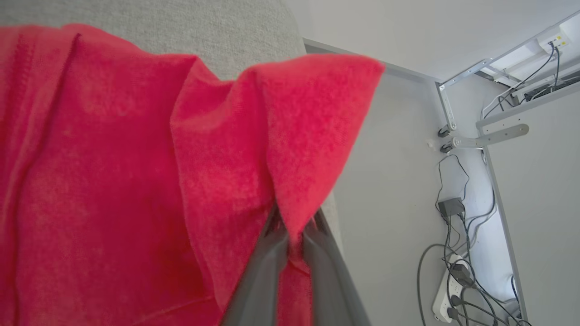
Seen from the camera, of the surface at <157, 149> and the surface at <188, 23> the further one is the surface at <188, 23>.
Of the surface at <265, 57> and the surface at <120, 32>, nearest the camera position is the surface at <120, 32>.
The camera sees the surface at <220, 25> at a depth of 239 millimeters.
The image puts the surface at <160, 34> at a depth of 193 millimeters.
The 3D distance between the surface at <188, 23> and the surface at <220, 25> comes to 37 millimeters.
